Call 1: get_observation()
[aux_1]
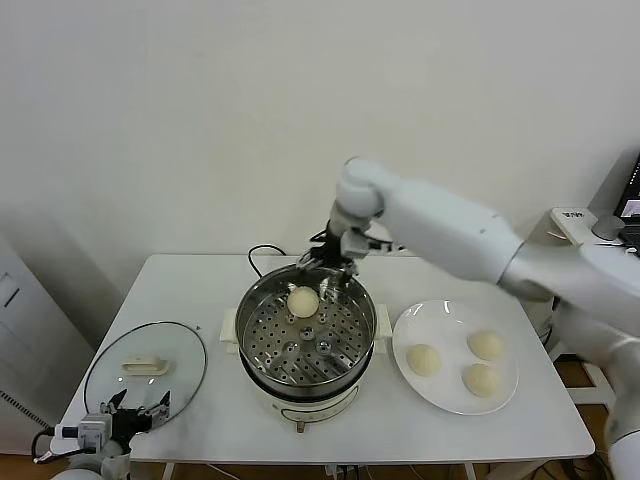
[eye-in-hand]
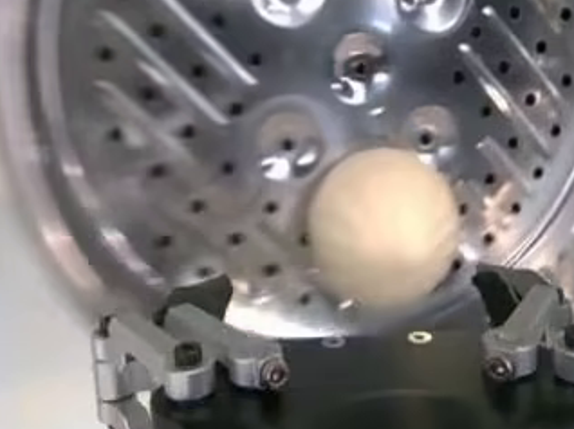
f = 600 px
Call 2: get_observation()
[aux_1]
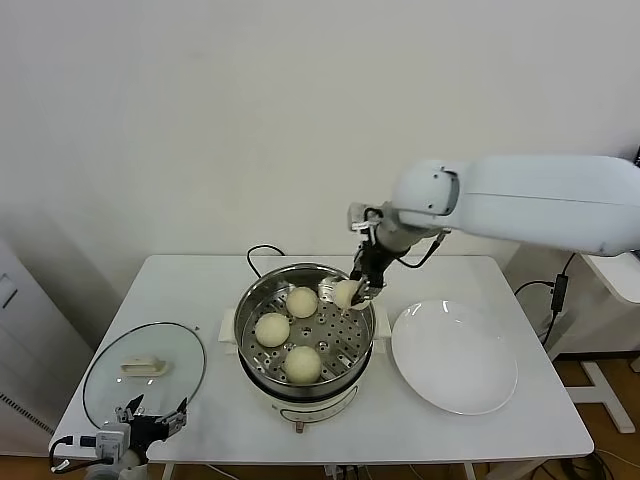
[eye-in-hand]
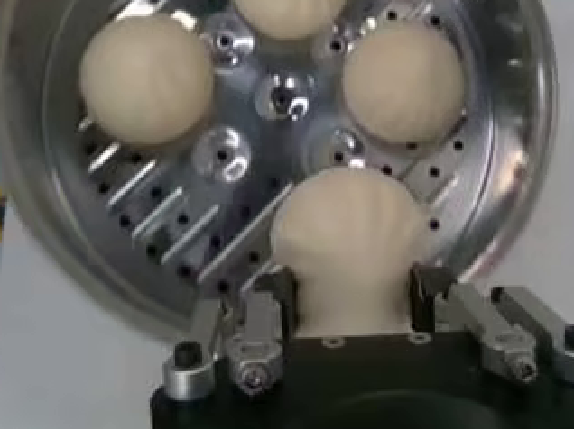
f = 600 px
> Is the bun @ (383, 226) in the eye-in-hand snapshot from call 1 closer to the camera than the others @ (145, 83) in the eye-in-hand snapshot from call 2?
Yes
